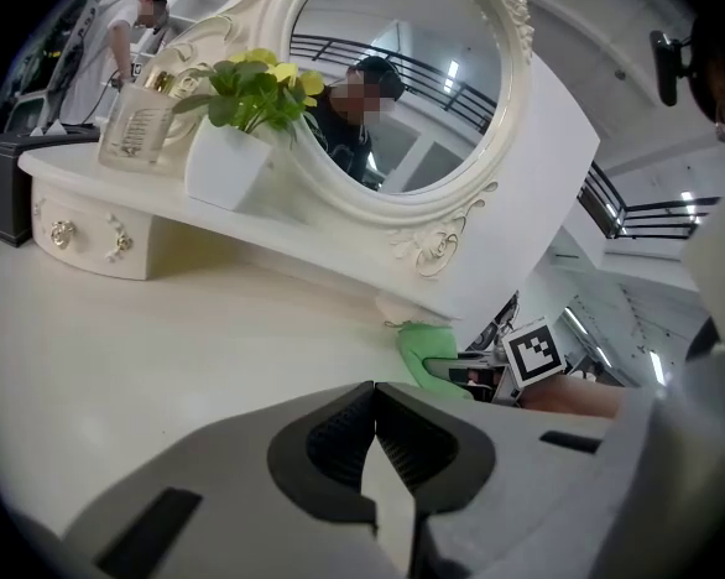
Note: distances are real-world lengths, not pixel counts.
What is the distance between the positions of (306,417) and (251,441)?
0.075ft

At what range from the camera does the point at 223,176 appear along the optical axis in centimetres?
12.1

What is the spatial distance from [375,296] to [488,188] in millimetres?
384

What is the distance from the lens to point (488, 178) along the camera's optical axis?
0.35 m

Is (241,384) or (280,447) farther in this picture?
(241,384)

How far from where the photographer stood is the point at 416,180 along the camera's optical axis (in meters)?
2.58

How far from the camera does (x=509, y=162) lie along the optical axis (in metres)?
0.34

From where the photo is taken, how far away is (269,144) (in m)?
0.13

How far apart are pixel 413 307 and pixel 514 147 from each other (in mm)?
480

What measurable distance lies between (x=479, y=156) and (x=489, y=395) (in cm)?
48.9

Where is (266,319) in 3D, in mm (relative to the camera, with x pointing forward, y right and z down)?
(199, -110, 34)

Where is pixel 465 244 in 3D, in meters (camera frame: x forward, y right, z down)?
(0.455, 0.277, -0.123)

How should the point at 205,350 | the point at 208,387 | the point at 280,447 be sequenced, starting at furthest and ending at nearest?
the point at 205,350 > the point at 208,387 > the point at 280,447

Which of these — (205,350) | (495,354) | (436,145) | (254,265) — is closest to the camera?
(205,350)

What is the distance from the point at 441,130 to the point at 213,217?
324.1 cm

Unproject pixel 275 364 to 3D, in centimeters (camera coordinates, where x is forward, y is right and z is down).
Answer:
(16.0, -8.3, 7.0)

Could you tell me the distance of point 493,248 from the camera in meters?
0.51

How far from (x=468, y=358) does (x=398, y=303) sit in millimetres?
168

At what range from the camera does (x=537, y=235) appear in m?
0.57

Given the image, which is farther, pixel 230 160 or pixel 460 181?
pixel 460 181

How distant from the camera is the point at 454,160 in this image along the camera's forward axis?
7.404 ft

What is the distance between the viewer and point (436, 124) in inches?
81.52
